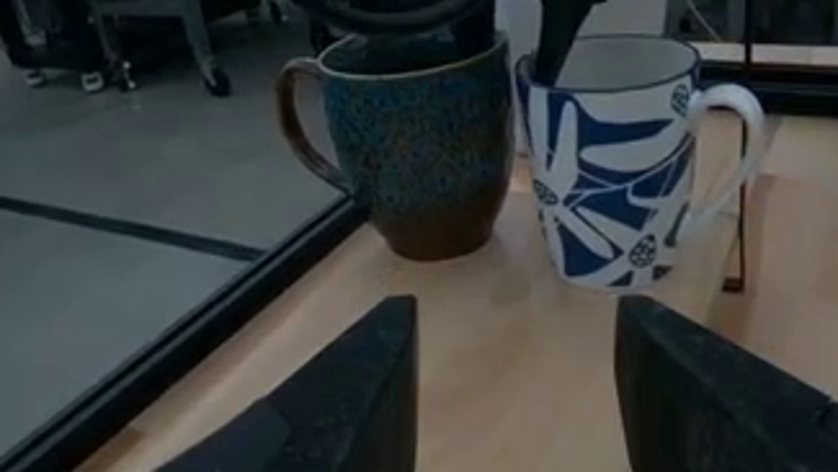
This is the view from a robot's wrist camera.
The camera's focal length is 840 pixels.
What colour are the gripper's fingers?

Black or very dark grey.

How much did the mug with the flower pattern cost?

I can't tell the price of that mug from a photo.

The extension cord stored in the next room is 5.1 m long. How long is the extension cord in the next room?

5.1 m

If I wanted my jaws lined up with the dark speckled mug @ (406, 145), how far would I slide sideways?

3.5 cm left

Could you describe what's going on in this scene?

Two mugs stand side by side on a light wooden surface, one dark and speckled and the other white with a blue floral pattern. Two dark gripper fingers reach in from the bottom of the view. A grey floor and some wheeled furniture can be seen beyond the black-edged table.

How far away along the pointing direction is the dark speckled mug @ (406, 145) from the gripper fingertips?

About 29.7 cm

